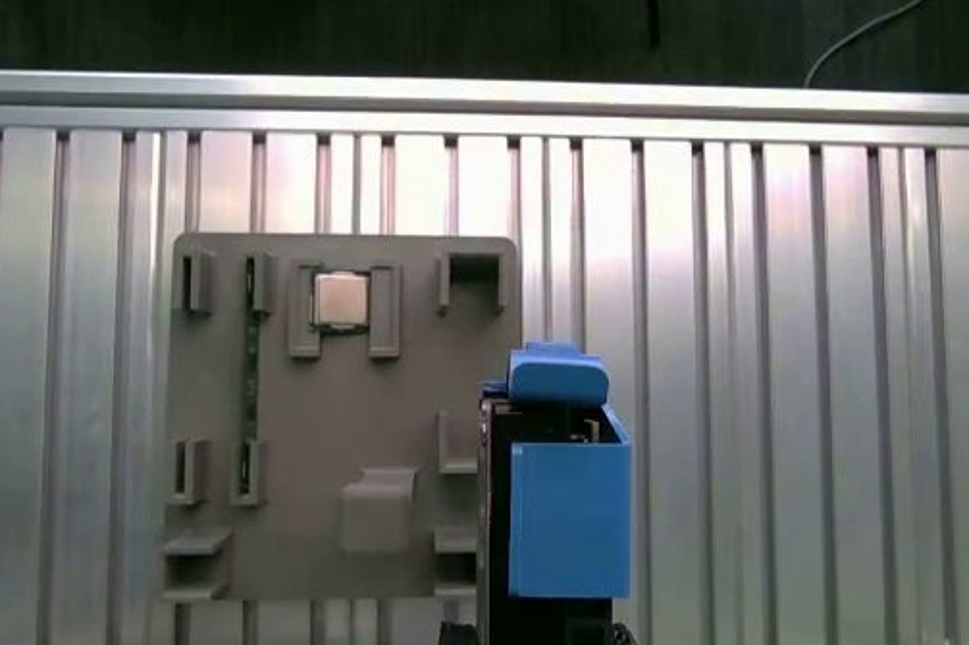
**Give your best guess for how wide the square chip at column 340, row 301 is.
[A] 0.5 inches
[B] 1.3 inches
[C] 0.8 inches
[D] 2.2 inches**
[B] 1.3 inches

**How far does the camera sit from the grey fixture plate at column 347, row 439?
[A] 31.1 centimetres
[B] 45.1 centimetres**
[B] 45.1 centimetres

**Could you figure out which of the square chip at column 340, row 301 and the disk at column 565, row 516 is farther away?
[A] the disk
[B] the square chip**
[B] the square chip

